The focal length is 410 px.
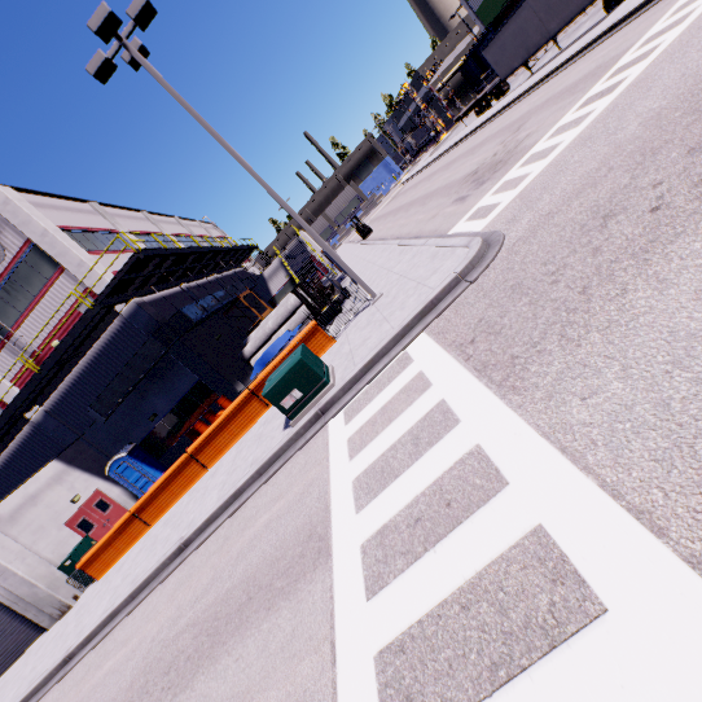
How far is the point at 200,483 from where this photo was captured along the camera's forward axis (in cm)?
1386

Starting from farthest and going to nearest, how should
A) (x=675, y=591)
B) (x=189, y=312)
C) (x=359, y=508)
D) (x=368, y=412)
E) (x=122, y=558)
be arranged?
(x=189, y=312) > (x=122, y=558) > (x=368, y=412) > (x=359, y=508) > (x=675, y=591)

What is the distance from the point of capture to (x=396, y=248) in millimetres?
18344

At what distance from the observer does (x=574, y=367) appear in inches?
173

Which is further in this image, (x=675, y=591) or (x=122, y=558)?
(x=122, y=558)

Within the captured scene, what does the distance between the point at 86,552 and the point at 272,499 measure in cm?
1352

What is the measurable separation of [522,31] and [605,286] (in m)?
30.5

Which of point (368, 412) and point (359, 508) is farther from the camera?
point (368, 412)

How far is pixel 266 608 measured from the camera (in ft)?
17.9

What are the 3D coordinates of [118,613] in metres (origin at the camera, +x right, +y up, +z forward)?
(-6.16, -6.96, 10.51)

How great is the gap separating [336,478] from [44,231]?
2067 cm

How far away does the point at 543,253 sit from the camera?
7.06 metres

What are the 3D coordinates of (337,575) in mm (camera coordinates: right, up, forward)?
(-163, -2671, 4789)

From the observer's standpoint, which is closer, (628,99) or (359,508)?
(359,508)

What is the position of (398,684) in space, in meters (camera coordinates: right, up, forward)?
(0.37, -2.64, 3.17)

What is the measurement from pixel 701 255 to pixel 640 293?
58cm

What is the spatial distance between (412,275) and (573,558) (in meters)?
9.89

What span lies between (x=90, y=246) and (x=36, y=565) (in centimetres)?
1570

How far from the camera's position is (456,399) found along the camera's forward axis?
5.70m

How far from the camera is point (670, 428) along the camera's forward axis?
3.10m

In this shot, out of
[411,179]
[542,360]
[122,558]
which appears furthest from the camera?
[411,179]

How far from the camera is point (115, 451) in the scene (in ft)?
74.5

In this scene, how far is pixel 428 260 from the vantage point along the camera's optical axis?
39.0 ft
